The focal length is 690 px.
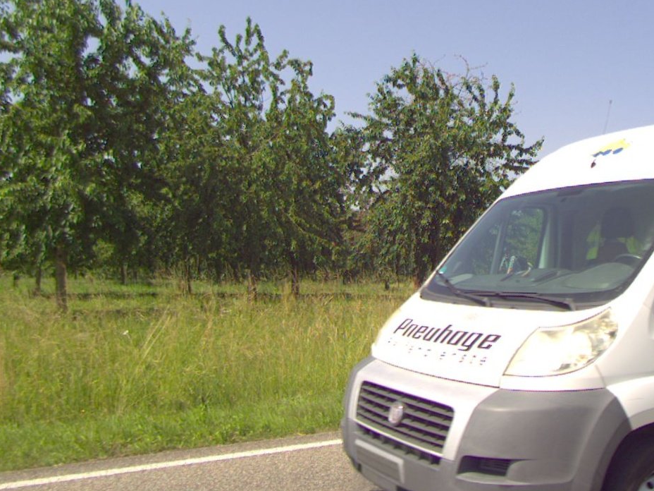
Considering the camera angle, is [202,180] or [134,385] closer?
[134,385]

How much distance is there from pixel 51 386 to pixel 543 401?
5.52 metres

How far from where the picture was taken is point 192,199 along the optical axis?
16.8 metres

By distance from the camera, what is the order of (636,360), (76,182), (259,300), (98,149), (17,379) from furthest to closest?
1. (98,149)
2. (76,182)
3. (259,300)
4. (17,379)
5. (636,360)

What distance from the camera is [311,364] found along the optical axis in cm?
894

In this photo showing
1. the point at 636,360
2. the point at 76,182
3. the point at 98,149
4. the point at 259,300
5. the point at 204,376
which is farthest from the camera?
the point at 98,149

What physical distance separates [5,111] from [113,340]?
971 centimetres

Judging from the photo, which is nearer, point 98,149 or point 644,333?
point 644,333

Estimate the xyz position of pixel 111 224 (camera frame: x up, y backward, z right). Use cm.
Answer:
(39, -1467, -434)

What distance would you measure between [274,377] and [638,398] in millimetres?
5524

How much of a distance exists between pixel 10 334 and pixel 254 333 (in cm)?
312

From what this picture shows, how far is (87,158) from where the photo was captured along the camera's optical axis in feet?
51.9

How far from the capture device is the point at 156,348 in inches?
380

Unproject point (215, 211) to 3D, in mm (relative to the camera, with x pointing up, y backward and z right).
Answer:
(738, -16224, -2517)

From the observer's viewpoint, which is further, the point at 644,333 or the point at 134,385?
the point at 134,385

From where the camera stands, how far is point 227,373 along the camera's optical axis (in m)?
8.38

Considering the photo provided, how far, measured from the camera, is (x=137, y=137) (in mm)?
15663

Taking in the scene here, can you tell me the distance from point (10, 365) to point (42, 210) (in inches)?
319

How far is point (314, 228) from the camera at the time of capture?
2000 cm

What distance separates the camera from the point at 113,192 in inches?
702

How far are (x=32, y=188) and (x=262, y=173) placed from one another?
22.5 feet

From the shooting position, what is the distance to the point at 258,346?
9.00 meters

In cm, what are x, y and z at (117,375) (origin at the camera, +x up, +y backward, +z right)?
(-138, -789, -229)
